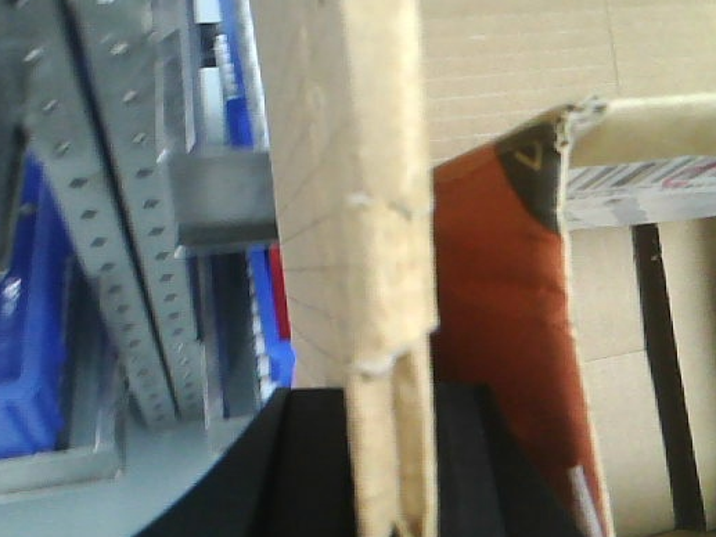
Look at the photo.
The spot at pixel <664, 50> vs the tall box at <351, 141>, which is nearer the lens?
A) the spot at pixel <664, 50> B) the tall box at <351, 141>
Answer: B)
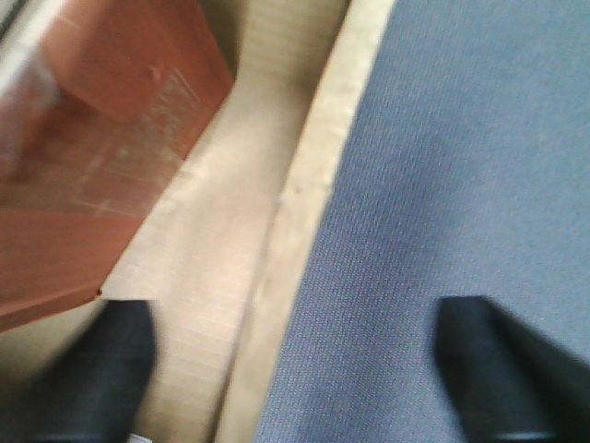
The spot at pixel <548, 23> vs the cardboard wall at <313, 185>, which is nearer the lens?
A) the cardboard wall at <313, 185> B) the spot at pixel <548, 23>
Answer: A)
